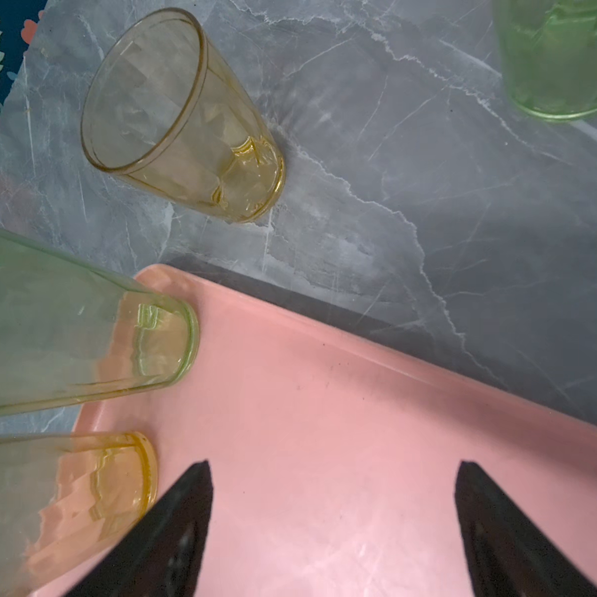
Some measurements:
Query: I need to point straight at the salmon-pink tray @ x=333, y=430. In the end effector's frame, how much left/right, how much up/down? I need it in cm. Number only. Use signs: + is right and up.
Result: +0.4, -5.9
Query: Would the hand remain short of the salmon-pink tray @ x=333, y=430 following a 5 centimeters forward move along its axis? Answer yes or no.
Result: Yes.
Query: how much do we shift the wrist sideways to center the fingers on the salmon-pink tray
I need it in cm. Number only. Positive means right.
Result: +0.4
